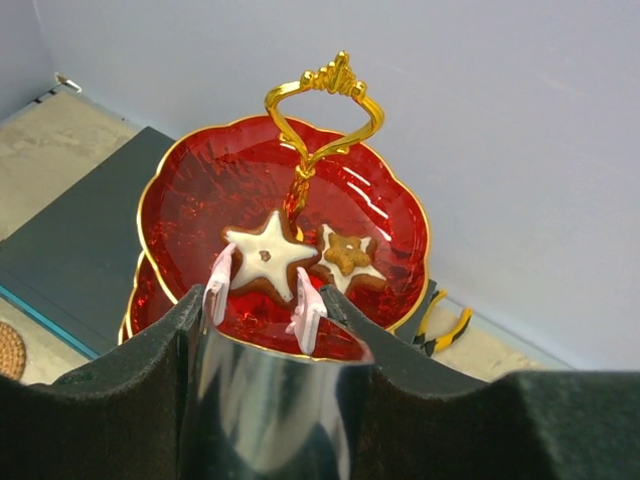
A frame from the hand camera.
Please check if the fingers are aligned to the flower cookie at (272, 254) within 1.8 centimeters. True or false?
false
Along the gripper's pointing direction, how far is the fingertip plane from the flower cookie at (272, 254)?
4.7 centimeters
